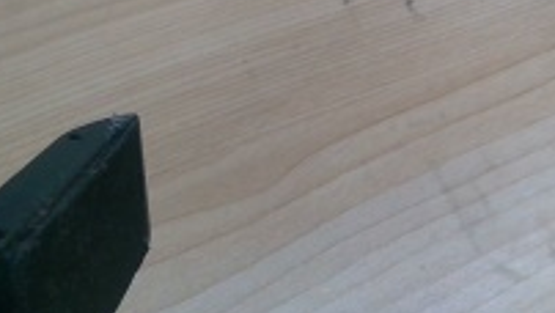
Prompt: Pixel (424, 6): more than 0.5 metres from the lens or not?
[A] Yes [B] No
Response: B

